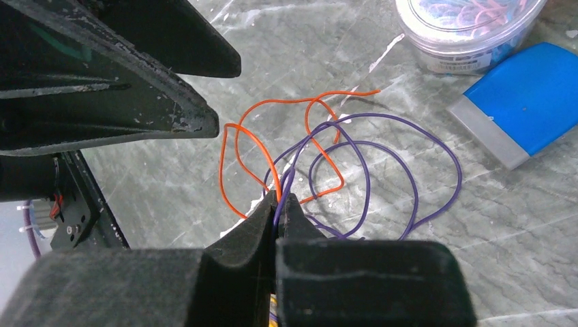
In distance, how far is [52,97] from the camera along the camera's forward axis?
4.19 inches

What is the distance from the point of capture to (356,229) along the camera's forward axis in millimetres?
194

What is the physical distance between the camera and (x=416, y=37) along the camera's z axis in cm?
13.3

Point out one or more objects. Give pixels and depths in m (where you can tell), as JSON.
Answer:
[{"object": "blue scraper", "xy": [525, 109], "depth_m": 0.135}, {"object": "purple cable", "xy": [369, 178]}]

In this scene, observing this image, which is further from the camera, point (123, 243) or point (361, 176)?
point (123, 243)

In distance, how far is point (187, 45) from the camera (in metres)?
0.149

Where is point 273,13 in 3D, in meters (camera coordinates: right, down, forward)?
(-0.016, -0.116, 0.231)

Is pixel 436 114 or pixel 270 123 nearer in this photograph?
pixel 436 114

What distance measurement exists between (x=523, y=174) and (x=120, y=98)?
19.1 cm

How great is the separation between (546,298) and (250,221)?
0.514ft

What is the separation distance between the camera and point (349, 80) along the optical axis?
20.0 centimetres

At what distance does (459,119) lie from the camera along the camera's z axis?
149 mm

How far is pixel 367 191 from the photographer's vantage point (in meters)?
0.192

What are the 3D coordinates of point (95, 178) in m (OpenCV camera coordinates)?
(-0.238, 0.019, 0.351)

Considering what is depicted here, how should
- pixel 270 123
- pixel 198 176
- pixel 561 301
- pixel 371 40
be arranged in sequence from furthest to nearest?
pixel 198 176 > pixel 270 123 > pixel 371 40 > pixel 561 301

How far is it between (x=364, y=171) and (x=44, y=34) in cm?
16.7

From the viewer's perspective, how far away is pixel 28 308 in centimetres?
3.0

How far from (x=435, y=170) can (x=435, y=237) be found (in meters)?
0.039
